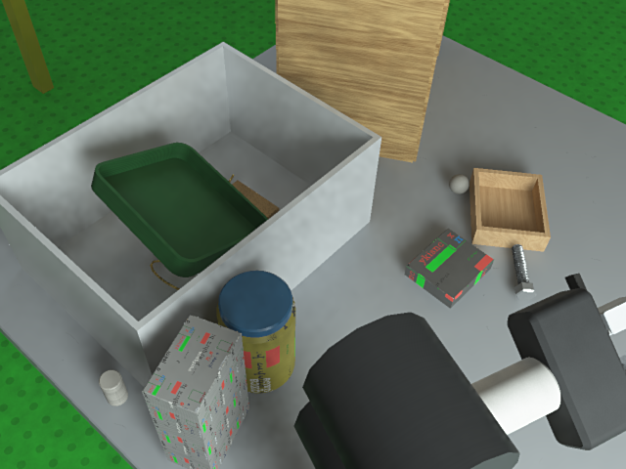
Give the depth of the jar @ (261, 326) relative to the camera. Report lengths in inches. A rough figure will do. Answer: 28 inches or so.
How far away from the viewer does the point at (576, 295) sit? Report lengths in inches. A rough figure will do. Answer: It's roughly 20 inches from the lens.
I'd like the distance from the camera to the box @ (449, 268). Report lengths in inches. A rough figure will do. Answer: That's 37 inches.
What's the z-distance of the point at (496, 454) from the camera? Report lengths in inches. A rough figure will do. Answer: About 15 inches.
